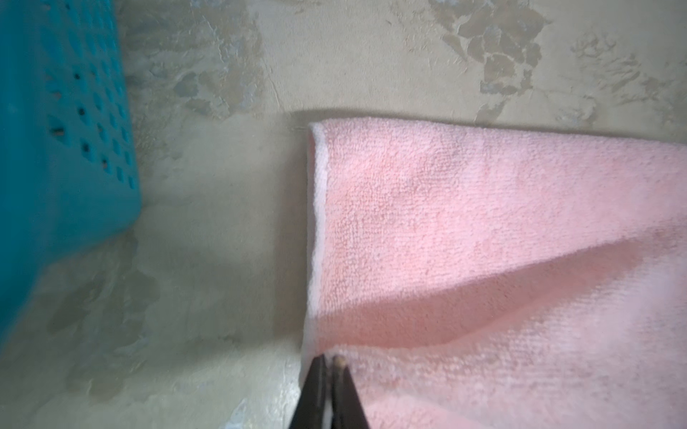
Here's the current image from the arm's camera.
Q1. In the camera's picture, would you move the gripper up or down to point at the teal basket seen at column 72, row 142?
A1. Up

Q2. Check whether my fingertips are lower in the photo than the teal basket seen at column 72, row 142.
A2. Yes

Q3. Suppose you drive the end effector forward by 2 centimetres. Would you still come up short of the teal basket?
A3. No

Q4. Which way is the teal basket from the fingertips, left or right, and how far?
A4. Left 7.3 centimetres

